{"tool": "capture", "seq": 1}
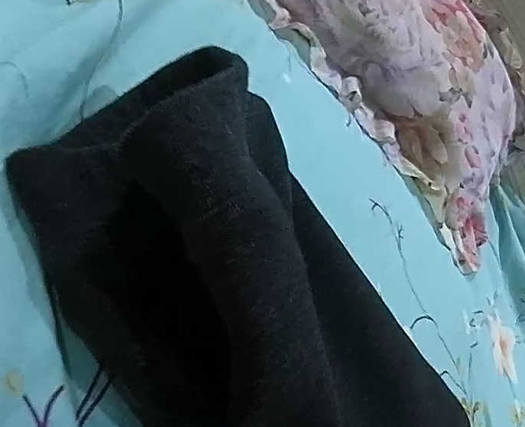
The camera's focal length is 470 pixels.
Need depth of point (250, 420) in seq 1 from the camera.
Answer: 11.6cm.
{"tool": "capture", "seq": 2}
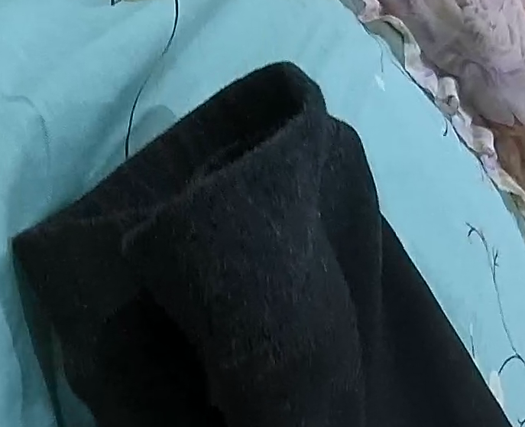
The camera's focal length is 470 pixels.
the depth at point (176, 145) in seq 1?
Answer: 12.0cm.
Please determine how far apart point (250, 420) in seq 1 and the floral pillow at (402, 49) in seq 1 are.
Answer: 43.2cm.
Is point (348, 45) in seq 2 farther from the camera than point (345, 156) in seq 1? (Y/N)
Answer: N.
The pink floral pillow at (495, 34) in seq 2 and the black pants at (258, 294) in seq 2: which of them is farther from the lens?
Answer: The pink floral pillow.
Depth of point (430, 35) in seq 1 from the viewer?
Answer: 47.5cm.
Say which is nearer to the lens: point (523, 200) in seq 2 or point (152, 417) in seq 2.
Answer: Point (152, 417) in seq 2.
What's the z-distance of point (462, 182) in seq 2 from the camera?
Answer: 34.3cm.
